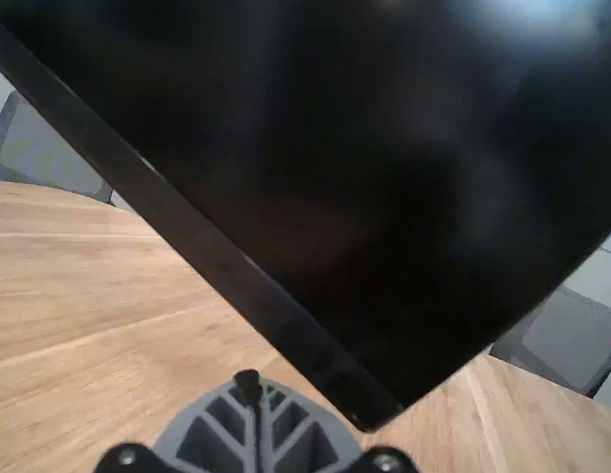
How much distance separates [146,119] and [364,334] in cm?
8.1

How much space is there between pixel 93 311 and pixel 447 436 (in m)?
0.269

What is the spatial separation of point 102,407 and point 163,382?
42mm

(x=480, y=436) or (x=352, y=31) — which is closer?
(x=352, y=31)

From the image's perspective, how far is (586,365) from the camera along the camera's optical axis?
2.986 feet

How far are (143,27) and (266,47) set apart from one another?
0.037m

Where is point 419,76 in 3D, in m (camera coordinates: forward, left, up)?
(0.081, -0.024, 0.034)

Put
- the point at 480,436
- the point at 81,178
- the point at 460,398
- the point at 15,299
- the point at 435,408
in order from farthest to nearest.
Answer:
1. the point at 81,178
2. the point at 460,398
3. the point at 435,408
4. the point at 480,436
5. the point at 15,299

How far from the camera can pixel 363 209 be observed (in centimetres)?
8.8

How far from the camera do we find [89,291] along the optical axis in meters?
0.269

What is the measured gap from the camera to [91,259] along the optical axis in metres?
0.341

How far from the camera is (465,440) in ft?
0.840

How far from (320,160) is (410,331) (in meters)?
0.045

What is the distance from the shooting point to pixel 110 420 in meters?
0.145

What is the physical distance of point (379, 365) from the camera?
9.1cm

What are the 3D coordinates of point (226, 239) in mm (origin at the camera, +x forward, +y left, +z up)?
(97, 20, 0)

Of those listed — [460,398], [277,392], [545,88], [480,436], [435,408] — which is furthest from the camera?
[460,398]

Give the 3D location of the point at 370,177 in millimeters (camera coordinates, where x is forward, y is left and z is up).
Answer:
(86, -15, 13)

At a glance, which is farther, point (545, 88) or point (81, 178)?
point (81, 178)

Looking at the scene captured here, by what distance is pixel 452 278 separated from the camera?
0.084 meters

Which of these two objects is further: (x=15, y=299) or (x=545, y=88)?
(x=15, y=299)

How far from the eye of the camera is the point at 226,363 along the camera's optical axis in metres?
0.241

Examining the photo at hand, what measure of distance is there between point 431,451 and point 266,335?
19.3 centimetres
